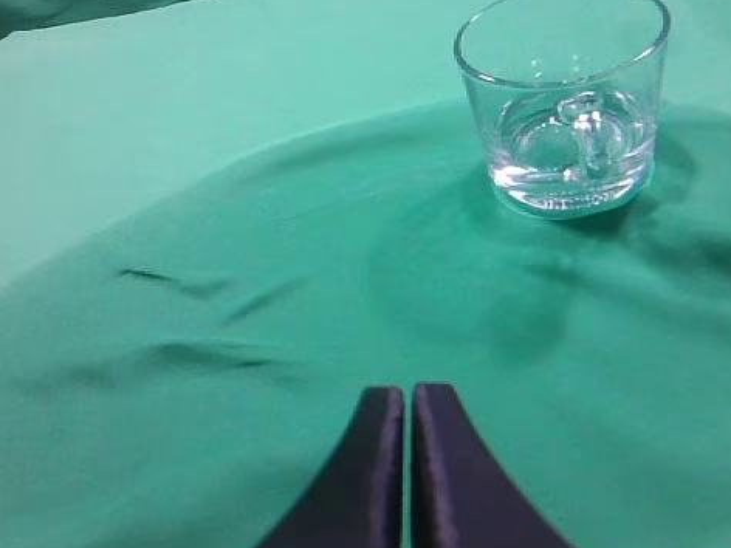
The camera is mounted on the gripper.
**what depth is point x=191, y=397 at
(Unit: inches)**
About 12.5 inches from the camera.

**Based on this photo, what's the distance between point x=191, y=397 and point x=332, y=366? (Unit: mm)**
Straight line: 59 millimetres.

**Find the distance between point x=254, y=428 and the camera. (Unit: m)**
Point x=254, y=428 sits about 0.297 metres away.

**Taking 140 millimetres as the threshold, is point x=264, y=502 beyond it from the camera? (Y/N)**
Y

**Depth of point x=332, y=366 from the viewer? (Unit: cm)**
Roughly 31.1 centimetres from the viewpoint.

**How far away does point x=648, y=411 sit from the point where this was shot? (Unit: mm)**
Maybe 262 millimetres.

